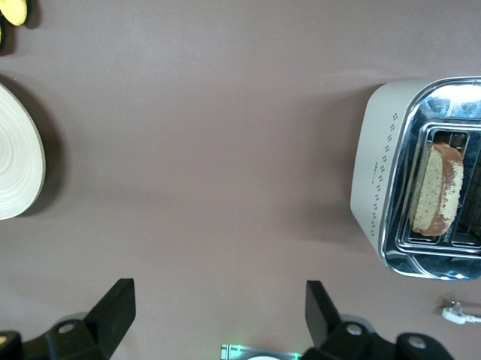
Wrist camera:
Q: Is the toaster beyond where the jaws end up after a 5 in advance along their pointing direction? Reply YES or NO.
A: YES
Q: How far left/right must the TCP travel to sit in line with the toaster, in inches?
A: right 7.9 in
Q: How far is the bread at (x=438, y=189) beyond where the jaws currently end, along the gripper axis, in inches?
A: approx. 5.9 in
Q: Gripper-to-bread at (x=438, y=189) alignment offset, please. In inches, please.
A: right 8.8 in and up 1.3 in
